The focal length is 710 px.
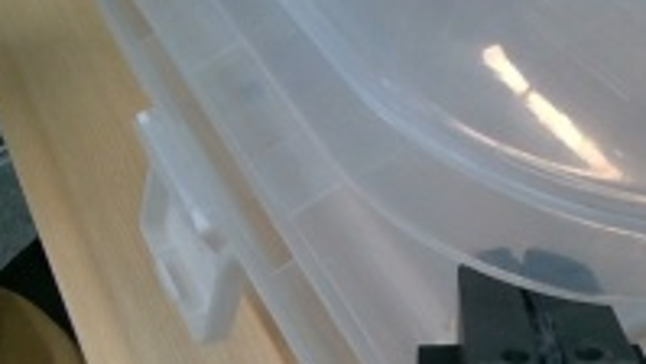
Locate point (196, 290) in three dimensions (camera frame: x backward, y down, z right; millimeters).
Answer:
(-262, 39, -44)

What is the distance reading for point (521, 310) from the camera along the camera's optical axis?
9.1cm

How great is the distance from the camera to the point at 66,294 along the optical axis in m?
0.358

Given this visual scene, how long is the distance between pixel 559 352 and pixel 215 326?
0.605 feet

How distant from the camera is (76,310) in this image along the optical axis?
350 millimetres

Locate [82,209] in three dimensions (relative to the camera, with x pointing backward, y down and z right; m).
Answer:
(-0.389, 0.015, -0.119)

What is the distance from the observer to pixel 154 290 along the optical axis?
0.341 meters

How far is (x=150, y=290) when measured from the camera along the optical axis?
342mm

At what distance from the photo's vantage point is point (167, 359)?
0.318 meters

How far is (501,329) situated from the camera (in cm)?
8.6

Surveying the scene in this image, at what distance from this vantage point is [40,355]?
1.246 feet

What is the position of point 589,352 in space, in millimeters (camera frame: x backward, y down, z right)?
(-78, 20, 31)

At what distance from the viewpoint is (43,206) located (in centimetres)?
40.0
